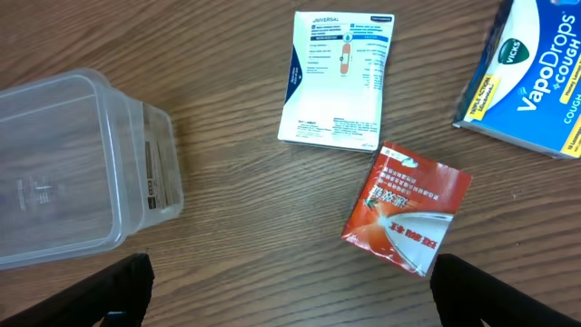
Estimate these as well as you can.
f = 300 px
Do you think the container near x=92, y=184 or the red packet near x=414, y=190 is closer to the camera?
the red packet
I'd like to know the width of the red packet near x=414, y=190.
6.9 cm
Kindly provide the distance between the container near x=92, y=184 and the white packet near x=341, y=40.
30.3 cm
